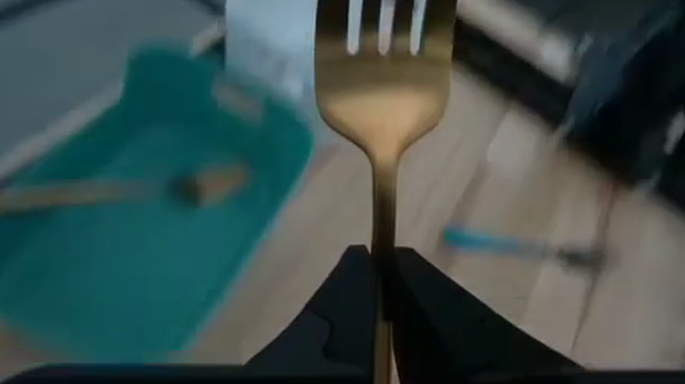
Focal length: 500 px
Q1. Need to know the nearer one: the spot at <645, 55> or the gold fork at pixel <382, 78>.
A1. gold fork at pixel <382, 78>

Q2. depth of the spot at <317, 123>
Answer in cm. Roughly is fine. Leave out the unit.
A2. 41

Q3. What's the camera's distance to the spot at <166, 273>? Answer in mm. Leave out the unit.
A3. 332

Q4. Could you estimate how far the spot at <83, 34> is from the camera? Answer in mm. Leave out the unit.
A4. 1499

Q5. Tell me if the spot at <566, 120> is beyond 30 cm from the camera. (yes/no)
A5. yes

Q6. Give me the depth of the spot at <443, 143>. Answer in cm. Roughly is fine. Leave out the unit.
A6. 49

